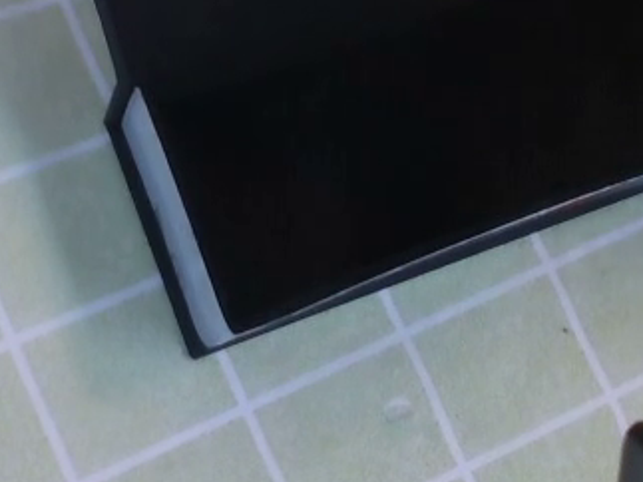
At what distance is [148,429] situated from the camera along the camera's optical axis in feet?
1.008

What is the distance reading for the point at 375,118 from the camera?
29.4 centimetres

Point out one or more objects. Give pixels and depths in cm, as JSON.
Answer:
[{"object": "case", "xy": [405, 24], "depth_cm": 29.5}]

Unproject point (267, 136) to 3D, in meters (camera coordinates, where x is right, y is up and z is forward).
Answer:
(-0.013, 0.025, 0.288)

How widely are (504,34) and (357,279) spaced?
2.85 inches

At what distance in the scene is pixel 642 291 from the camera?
1.146ft

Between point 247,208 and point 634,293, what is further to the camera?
point 634,293

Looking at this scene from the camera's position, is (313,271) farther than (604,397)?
No

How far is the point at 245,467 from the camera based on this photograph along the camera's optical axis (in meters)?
0.312

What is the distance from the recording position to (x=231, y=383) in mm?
315

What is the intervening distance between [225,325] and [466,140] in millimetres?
75

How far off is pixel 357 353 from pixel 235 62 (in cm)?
8.8

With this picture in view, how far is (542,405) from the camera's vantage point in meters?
0.335

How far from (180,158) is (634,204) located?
14.3cm

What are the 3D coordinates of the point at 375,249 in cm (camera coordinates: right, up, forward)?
(1.3, -0.2, 29.1)

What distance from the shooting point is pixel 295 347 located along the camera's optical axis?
32.1 cm

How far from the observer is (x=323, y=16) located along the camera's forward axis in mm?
288

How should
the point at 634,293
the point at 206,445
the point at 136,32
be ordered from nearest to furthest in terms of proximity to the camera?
the point at 136,32, the point at 206,445, the point at 634,293
